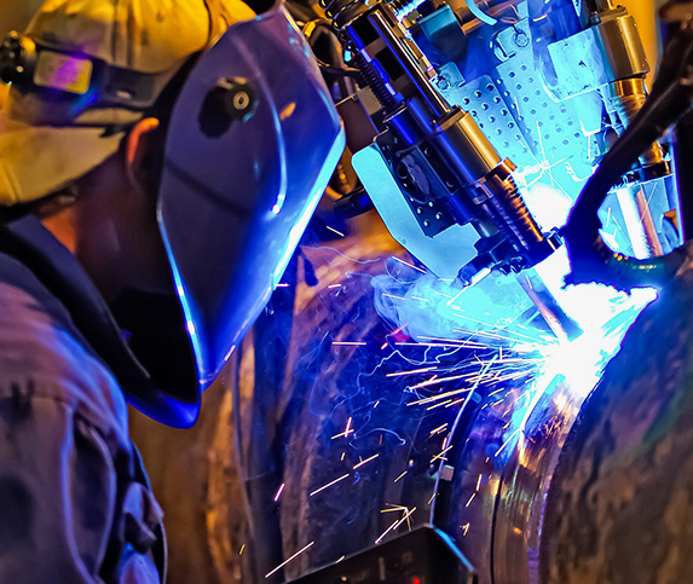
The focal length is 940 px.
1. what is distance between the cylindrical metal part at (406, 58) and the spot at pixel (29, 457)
447 mm
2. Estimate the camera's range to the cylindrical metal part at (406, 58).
815 mm
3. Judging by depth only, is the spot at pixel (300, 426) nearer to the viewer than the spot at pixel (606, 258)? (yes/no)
No
